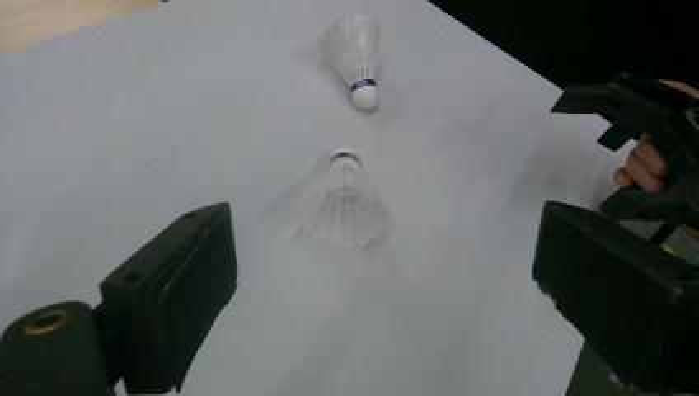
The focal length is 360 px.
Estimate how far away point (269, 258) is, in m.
0.26
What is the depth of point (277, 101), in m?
0.33
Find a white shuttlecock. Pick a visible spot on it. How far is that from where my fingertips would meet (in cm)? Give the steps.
Where the fingertips would meet: pixel (380, 221), depth ≈ 11.4 cm
White shuttlecock: pixel (350, 37), depth ≈ 33.1 cm
Forward = object depth − fingertip depth = 33.1 − 11.4 = 21.7 cm
Right of the fingertips ≈ -0.9 cm
Down from the fingertips ≈ -15.7 cm
Total distance = √(forward² + right² + down²) = √(21.7² + (-0.9)² + (-15.7)²) = 26.8 cm
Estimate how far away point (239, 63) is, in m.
0.34
